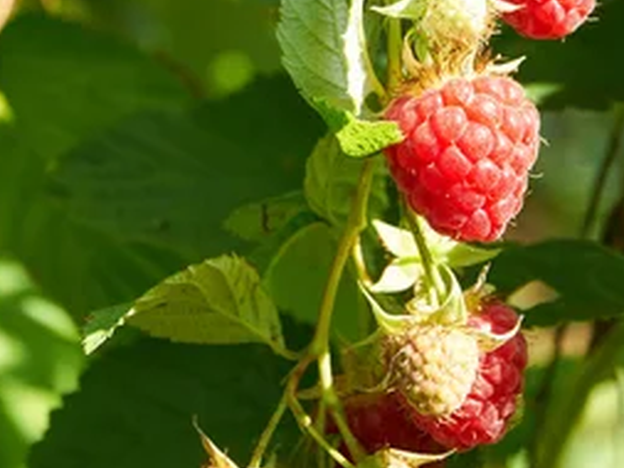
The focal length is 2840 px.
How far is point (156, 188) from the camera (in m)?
0.492
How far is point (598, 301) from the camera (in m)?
0.439
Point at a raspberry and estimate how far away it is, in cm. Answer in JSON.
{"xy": [464, 153], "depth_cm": 35.1}
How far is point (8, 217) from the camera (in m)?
0.515
